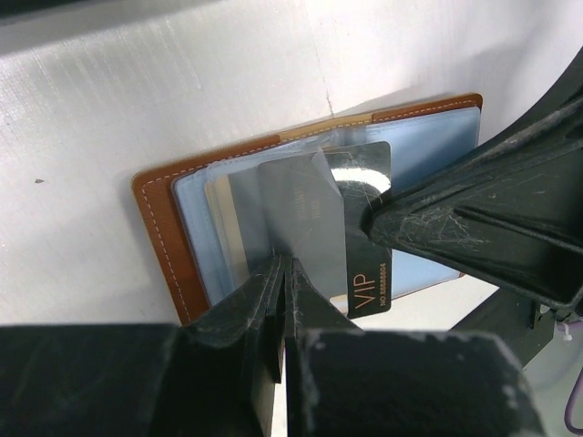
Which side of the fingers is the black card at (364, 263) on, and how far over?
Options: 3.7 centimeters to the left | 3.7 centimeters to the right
3.7 centimeters to the right

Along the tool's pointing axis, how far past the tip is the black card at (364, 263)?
0.9 centimeters

